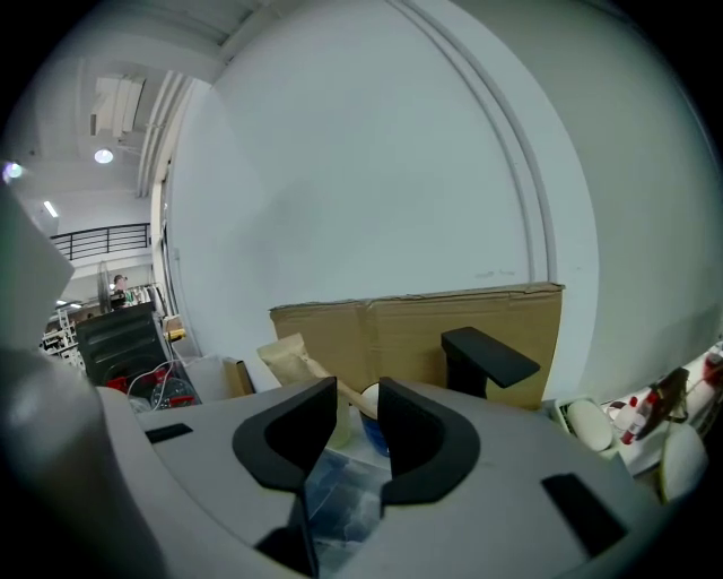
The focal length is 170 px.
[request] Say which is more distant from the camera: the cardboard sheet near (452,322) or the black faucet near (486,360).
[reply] the cardboard sheet
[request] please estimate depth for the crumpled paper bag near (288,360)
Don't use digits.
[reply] sixteen centimetres
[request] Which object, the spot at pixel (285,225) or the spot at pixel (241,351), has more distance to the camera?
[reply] the spot at pixel (241,351)
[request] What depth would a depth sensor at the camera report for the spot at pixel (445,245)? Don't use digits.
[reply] twenty-five centimetres
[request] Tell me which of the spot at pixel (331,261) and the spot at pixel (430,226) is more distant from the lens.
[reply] the spot at pixel (331,261)
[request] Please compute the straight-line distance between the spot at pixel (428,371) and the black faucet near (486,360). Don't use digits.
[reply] sixteen centimetres
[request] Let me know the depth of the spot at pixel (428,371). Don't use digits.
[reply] twenty-six centimetres
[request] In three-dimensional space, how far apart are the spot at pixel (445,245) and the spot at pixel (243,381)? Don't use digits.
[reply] eighty-nine centimetres
